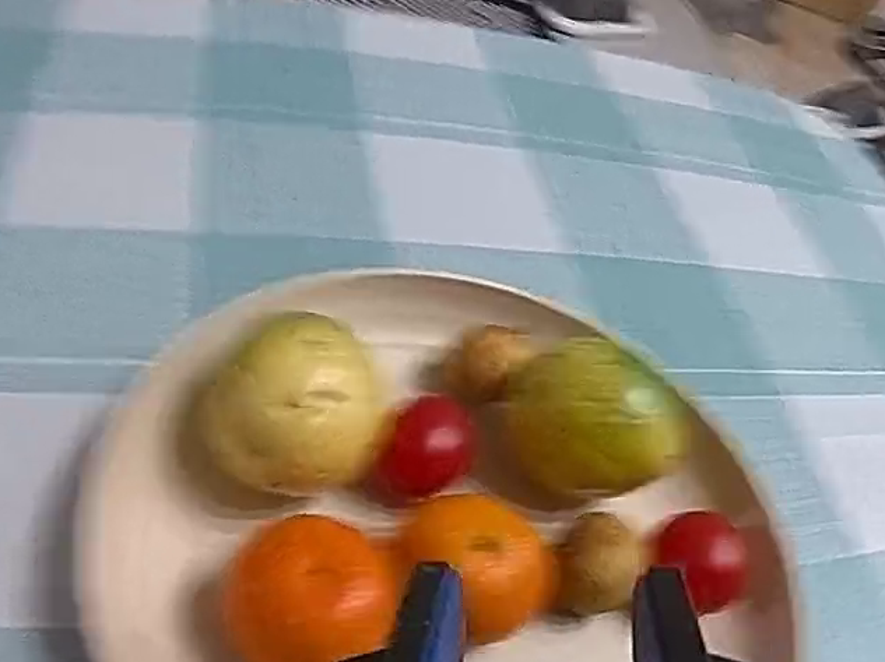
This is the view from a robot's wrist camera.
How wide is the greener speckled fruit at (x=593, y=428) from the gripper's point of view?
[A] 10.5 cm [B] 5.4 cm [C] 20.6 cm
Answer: [B]
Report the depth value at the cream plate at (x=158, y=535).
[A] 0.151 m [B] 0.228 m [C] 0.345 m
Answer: [B]
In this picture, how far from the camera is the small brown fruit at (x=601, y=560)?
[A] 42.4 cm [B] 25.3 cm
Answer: [B]
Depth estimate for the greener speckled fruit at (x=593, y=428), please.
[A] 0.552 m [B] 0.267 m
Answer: [B]
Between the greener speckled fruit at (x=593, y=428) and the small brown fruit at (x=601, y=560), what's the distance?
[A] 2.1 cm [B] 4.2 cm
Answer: [B]
